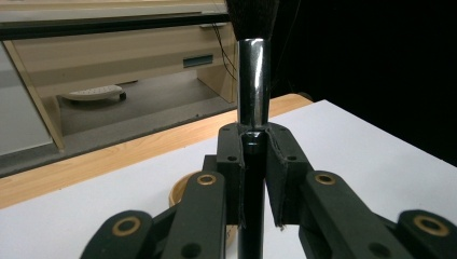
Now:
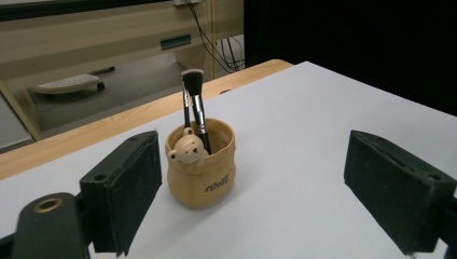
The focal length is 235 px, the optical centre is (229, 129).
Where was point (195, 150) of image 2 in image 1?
hidden
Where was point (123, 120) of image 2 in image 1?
[136, 148]
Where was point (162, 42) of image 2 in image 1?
[184, 60]
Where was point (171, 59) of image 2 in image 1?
[193, 75]
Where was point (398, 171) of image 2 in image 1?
on the gripper
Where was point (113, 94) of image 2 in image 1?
[133, 105]
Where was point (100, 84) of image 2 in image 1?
[123, 94]
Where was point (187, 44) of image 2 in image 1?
[208, 64]
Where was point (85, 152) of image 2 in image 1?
[94, 182]
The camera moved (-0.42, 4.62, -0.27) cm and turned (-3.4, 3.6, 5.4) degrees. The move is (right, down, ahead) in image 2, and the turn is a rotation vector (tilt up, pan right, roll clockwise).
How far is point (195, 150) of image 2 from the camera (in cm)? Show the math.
Same point in image 1: hidden, so can't triangulate
Depth ≈ 21.8 cm
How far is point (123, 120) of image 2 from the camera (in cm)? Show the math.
Same point in image 1: (136, 148)
Lens distortion: small
With the camera's turn undone = (136, 148) rotated by (3.4, -3.6, -5.4) degrees = (121, 144)
Disparity in y = 144 - 120 = 24 px
Pixels from centre = 144 - 129 = 15 px
Depth = (focal length * move down - pixels from centre * move ahead) / disparity = (235 * 4.62 - 15 * (-0.27)) / 24 = (1085.7 - (-4.05)) / 24 = 1089.75 / 24 = 45.4 cm
